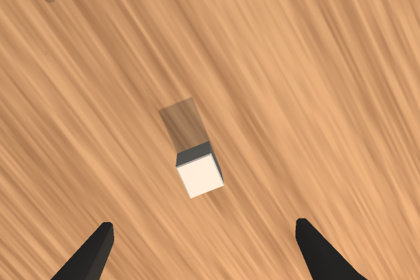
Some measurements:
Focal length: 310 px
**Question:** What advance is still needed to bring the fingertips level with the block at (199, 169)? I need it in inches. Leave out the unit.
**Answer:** 2.1

